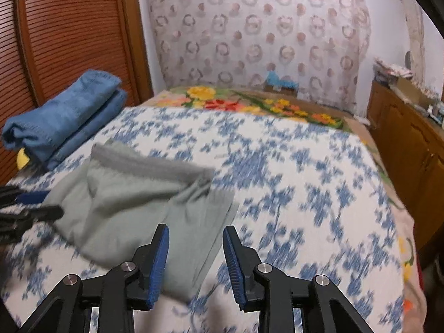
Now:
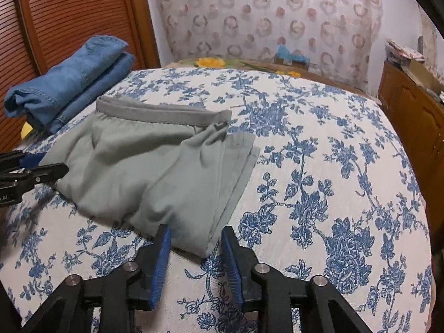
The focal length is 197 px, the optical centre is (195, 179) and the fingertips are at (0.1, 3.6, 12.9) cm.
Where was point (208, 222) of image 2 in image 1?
[191, 273]
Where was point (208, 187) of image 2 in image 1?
[191, 242]
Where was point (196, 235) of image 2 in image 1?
[181, 283]
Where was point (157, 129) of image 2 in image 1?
[147, 185]
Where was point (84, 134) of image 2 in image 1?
[80, 180]
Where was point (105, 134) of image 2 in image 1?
[100, 186]
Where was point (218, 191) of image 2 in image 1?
[200, 245]
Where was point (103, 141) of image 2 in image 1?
[99, 195]
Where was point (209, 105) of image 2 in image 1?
[196, 154]
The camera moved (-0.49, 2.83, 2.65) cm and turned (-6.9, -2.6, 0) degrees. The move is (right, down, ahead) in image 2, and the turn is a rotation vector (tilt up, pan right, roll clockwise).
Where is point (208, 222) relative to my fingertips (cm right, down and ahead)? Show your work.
Same point in image 1: (191, 273)
Lens distortion: too large to triangulate
Depth by eye ≈ 12.0 cm
Right of the camera = (x − centre x) × depth ÷ focal length = (208 − 195) × 12.0 ÷ 197 = 0.8 cm
Down from the camera = (y − centre y) × depth ÷ focal length = (222 − 179) × 12.0 ÷ 197 = 2.6 cm
Offset = (right, down, depth) − fingertips = (0.8, 2.6, 12.0) − (0.1, 3.6, 12.9) = (0.7, -1.0, -0.9) cm
Would closing now pinch that exact spot? maybe
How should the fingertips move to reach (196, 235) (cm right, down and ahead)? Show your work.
Same point in image 1: (181, 283)
Lens distortion: too large to triangulate
Depth by eye ≈ 11.6 cm
Right of the camera = (x − centre x) × depth ÷ focal length = (196 − 195) × 11.6 ÷ 197 = 0.1 cm
Down from the camera = (y − centre y) × depth ÷ focal length = (235 − 179) × 11.6 ÷ 197 = 3.3 cm
Offset = (right, down, depth) − fingertips = (0.1, 3.3, 11.6) − (0.1, 3.6, 12.9) = (0.0, -0.3, -1.3) cm
Would closing now pinch that exact spot? yes
